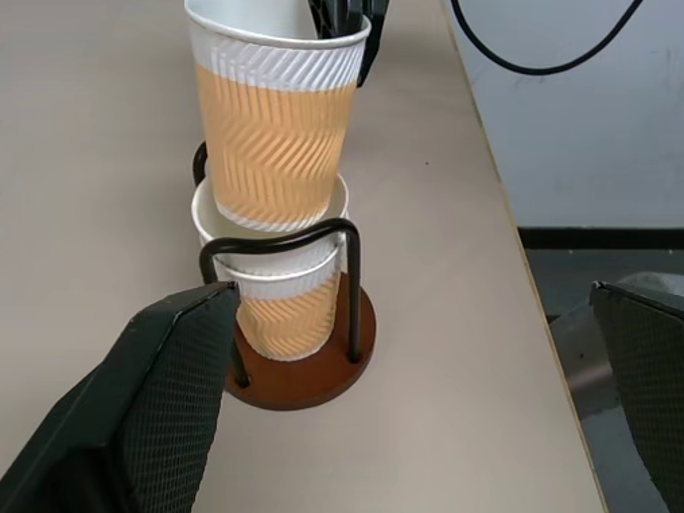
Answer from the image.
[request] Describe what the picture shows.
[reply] Ridged white and orange paper cups, one held above the others, are at a round wooden-based holder with dark metal rails on a pale tabletop, with black gripper fingers on either side.
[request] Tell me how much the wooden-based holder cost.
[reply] I can't tell from the photo what the holder cost.
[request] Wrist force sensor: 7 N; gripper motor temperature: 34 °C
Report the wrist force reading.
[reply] 7 N
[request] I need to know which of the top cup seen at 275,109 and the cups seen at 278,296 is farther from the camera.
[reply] the cups
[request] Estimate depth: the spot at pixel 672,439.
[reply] approx. 3.0 in
